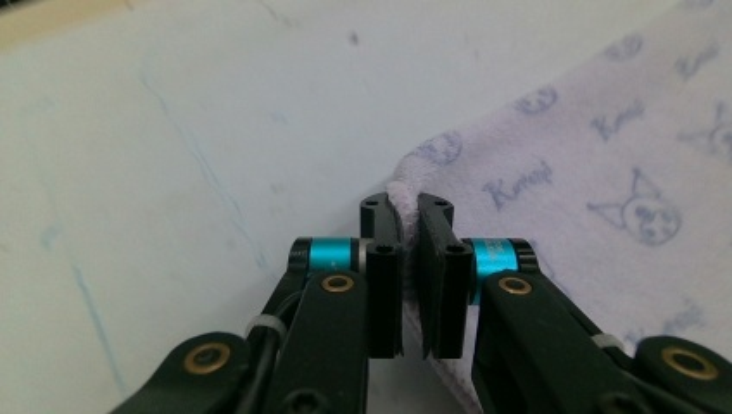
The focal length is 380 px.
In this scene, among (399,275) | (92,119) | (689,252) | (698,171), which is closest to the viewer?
(399,275)

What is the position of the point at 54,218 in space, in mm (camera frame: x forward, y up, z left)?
(137, -4, 115)

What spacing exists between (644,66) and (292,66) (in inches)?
6.42

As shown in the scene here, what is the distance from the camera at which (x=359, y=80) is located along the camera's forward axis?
0.168 m

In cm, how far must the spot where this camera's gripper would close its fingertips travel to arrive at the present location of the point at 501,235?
3.2

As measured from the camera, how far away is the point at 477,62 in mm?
173

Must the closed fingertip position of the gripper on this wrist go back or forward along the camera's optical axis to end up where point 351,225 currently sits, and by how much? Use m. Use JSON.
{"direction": "forward", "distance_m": 0.021}

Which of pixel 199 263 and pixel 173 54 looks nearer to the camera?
pixel 199 263

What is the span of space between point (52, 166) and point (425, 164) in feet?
0.482

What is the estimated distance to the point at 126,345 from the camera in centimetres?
11.5

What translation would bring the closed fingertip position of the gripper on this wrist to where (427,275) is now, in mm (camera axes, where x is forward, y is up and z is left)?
(-29, -8, -4)

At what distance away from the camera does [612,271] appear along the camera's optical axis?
0.344 feet

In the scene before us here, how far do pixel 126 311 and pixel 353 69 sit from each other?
131mm

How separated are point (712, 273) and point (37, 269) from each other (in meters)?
0.218

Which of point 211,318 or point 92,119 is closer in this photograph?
point 211,318

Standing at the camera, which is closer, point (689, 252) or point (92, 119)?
point (689, 252)

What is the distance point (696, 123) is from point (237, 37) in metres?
0.209

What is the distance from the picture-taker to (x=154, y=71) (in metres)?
0.173

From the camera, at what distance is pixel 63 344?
116mm

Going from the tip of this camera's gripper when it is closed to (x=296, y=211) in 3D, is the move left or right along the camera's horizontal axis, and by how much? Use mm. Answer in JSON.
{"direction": "left", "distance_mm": 35}

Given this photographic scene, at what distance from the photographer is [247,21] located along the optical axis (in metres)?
0.190

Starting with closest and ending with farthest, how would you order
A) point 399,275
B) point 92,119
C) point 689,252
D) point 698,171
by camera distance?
point 399,275
point 689,252
point 698,171
point 92,119

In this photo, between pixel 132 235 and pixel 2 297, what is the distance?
0.043 m

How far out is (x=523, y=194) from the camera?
0.126 m

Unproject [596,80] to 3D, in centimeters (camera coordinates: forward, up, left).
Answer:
(16.6, 5.7, -10.3)

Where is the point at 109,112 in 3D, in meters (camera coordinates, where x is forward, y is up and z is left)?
(0.161, 0.041, 0.111)

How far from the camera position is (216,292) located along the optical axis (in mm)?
123
